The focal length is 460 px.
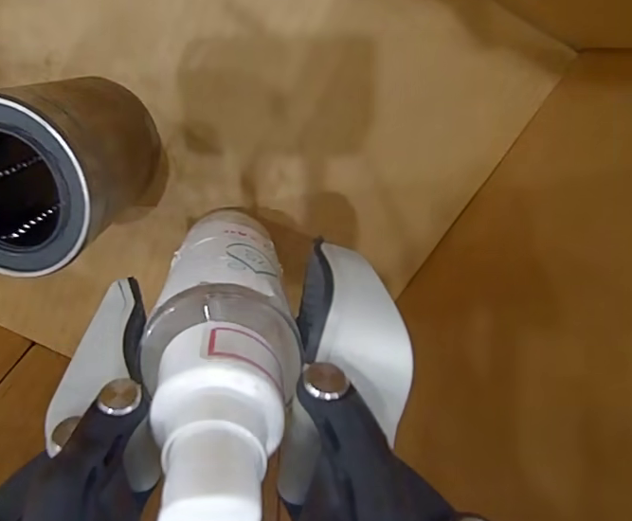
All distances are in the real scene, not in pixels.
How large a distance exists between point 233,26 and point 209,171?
5.3 cm

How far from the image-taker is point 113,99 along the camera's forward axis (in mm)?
143

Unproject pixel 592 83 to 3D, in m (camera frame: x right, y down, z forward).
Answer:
(0.084, -0.054, 0.151)

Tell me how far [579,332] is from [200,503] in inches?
3.80

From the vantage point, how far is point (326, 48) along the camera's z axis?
16.0 centimetres

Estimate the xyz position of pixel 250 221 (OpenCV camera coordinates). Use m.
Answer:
(-0.026, -0.016, 0.174)

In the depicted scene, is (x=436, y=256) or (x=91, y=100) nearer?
(x=91, y=100)

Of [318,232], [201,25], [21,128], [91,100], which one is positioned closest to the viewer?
[21,128]

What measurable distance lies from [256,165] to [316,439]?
0.391ft

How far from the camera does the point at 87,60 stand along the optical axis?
0.157 metres

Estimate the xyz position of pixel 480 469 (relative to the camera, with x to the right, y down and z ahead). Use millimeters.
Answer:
(42, 54, 122)

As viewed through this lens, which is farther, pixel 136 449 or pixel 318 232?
pixel 318 232

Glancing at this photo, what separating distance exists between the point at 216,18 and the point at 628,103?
128mm

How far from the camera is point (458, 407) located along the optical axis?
14.1 cm

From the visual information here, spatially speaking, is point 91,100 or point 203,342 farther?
point 91,100

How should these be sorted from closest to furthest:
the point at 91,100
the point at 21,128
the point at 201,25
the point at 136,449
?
the point at 136,449 → the point at 21,128 → the point at 91,100 → the point at 201,25

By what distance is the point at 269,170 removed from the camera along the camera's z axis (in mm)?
178

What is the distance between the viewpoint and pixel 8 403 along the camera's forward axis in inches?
6.88

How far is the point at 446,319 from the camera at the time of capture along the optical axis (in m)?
0.167

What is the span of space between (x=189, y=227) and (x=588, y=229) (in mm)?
137

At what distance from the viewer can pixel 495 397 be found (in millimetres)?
130

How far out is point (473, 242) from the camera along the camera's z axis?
0.566ft

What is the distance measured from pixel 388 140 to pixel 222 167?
64 millimetres
